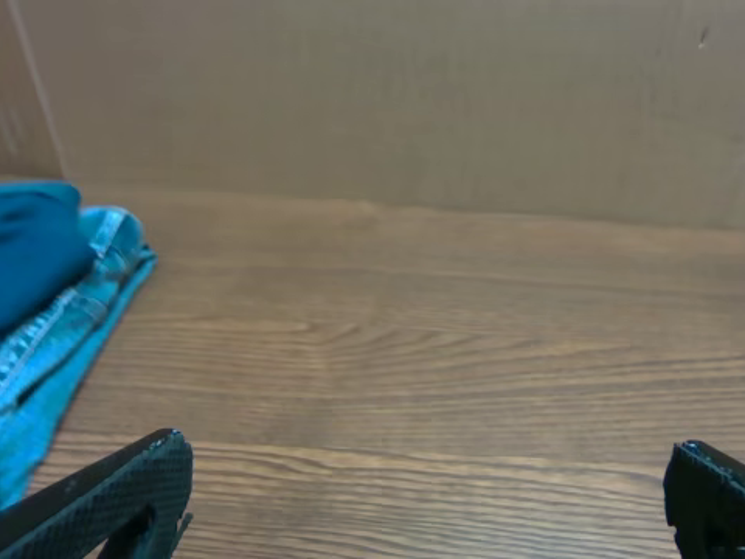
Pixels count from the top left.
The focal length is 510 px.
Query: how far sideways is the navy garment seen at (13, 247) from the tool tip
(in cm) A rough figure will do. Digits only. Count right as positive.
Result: -27
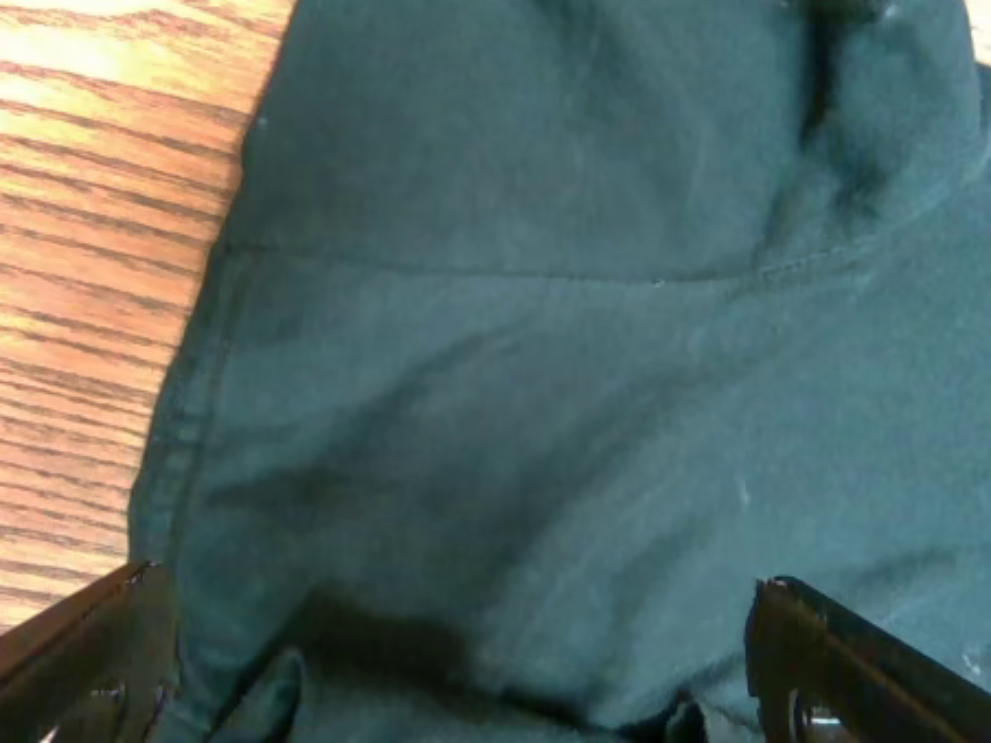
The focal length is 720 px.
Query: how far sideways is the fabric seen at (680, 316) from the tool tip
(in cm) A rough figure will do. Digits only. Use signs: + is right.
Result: 5
